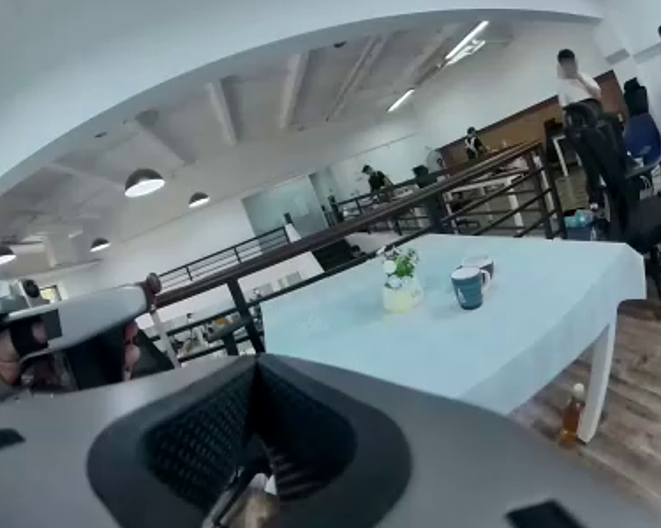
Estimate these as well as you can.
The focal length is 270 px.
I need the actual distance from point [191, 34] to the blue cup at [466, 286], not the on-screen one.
It's about 181.7 cm.

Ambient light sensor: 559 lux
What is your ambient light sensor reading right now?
My ambient light sensor reads 559 lux.

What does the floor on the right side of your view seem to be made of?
It seems to be made of wood or wood-look planks.

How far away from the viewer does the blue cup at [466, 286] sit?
Close to 66.3 cm.

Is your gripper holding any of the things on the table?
No, my gripper isn't holding anything from the table.

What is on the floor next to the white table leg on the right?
A bottle of brownish liquid is standing on the floor next to the table leg.

